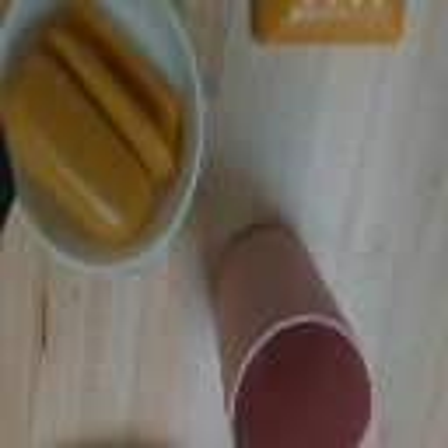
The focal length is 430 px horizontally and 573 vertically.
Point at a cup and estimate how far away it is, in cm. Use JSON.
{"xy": [295, 372], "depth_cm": 28.3}
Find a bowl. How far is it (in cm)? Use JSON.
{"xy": [152, 29], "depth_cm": 26.4}
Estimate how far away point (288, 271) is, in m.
0.249
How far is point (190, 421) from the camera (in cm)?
32.5
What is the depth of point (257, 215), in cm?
29.5
